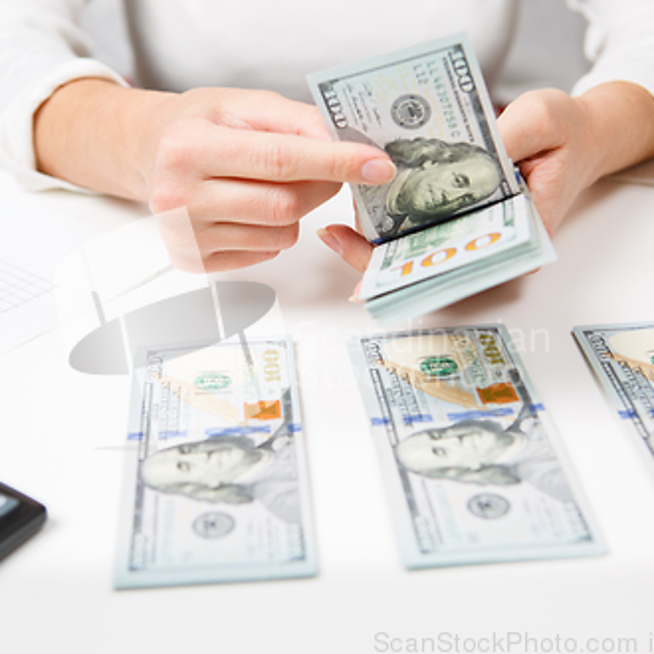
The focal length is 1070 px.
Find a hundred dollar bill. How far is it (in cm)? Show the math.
Location: (468, 450)
Edge pixels: (391, 333), (540, 557)
Size in the image = √((540 − 391)² + (557 − 333)²) = 269 px
True size ≈ 11.4 cm
Distance = focal length × true size ÷ size in the image = 1070 × 11.4 ÷ 269 = 45.3 cm
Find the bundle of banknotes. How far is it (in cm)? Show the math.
Location: (433, 181)
Edge pixels: (395, 52), (466, 296)
Size in the image = √((466 − 395)² + (296 − 52)²) = 254 px
True size ≈ 12.3 cm
Distance = focal length × true size ÷ size in the image = 1070 × 12.3 ÷ 254 = 51.8 cm
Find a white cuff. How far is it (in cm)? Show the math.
Location: (22, 123)
Edge pixels: (8, 171), (80, 58)
Size in the image = √((80 − 8)² + (171 − 58)²) = 134 px
True size ≈ 8.3 cm
Distance = focal length × true size ÷ size in the image = 1070 × 8.3 ÷ 134 = 66.3 cm
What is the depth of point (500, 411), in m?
0.476
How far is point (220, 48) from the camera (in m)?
0.749
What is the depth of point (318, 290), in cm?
57.5
